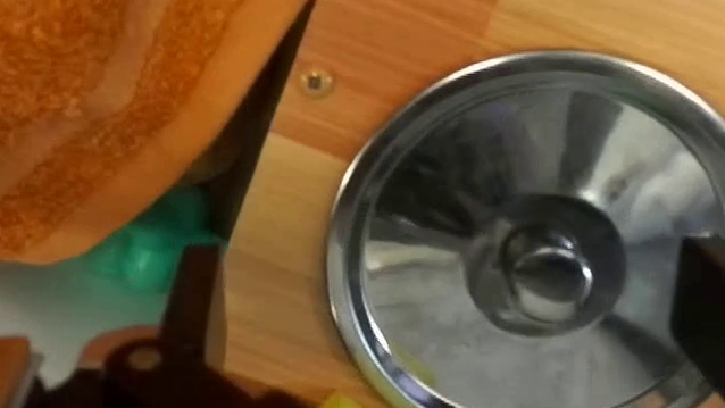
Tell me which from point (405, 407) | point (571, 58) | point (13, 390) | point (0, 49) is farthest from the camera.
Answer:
point (405, 407)

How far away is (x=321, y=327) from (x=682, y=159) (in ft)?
0.296

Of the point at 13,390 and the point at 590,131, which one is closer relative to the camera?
the point at 13,390

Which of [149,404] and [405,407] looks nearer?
[149,404]

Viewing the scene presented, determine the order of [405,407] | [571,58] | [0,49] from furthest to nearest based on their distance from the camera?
[405,407], [571,58], [0,49]

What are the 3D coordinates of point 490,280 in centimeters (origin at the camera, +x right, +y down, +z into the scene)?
(2.9, 1.8, 19.5)

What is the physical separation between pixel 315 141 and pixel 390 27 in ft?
0.099

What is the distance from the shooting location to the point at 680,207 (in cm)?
18.8

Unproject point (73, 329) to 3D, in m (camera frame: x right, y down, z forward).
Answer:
(-0.084, 0.036, 0.240)

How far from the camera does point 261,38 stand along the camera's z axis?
0.597ft

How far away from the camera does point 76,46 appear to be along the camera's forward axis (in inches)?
6.61

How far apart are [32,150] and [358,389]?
96 millimetres

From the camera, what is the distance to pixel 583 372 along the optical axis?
0.655 ft

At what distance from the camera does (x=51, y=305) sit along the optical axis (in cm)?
24.5

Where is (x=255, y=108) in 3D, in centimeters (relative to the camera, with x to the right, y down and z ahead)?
(-2.5, -2.3, 19.5)

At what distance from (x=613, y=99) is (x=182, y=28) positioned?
0.317 ft

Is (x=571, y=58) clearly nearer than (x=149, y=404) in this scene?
No

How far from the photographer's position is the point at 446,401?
204 mm

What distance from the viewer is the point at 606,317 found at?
0.196 meters

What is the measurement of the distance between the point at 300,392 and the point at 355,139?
0.066m

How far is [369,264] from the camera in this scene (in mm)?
195

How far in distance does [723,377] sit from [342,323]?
0.270ft

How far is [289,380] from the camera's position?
206 millimetres
